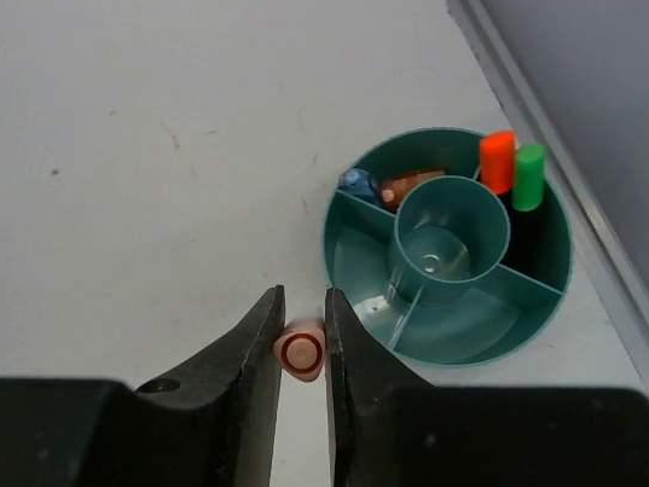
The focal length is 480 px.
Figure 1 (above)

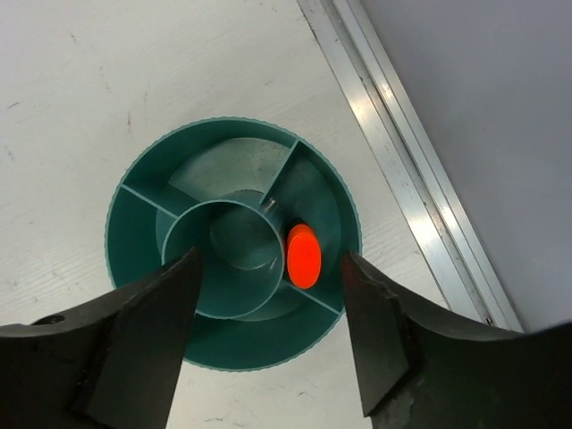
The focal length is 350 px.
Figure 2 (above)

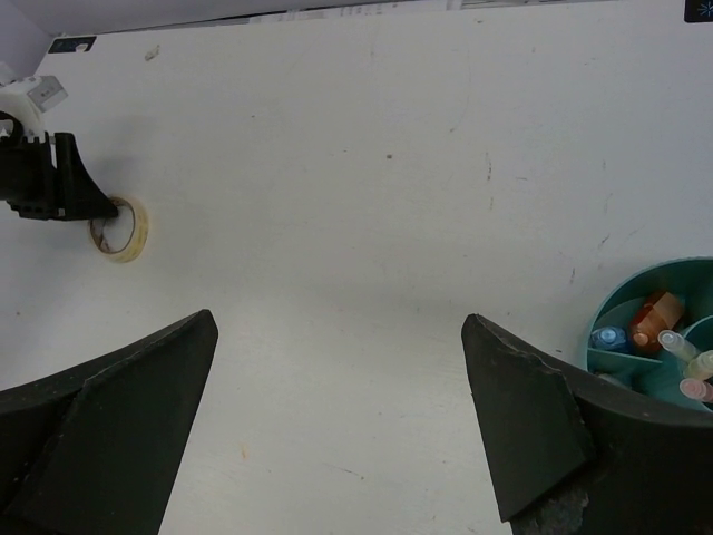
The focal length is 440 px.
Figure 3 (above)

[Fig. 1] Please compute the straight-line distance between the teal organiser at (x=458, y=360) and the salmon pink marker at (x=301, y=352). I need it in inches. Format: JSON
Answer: {"result_in": 9.3}
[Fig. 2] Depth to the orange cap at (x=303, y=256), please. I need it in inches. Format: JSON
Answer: {"result_in": 6.8}
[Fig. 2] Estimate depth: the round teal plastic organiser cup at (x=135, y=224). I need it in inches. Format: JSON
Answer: {"result_in": 9.1}
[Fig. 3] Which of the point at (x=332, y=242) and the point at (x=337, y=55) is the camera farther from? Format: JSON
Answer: {"result": "point at (x=337, y=55)"}
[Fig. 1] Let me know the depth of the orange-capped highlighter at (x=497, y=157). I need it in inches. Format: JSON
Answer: {"result_in": 10.9}
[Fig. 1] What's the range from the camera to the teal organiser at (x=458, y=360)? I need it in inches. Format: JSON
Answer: {"result_in": 12.7}
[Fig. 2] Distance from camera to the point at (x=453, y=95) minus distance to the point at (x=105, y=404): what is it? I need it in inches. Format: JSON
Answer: {"result_in": 6.8}
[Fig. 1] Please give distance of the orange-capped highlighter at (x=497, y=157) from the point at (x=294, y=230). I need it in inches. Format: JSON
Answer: {"result_in": 6.9}
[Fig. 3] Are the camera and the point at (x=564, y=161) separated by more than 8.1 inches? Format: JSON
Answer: {"result": true}
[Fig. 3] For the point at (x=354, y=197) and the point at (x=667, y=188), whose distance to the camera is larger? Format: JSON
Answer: {"result": "point at (x=354, y=197)"}
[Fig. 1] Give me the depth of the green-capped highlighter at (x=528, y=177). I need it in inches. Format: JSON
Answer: {"result_in": 10.5}
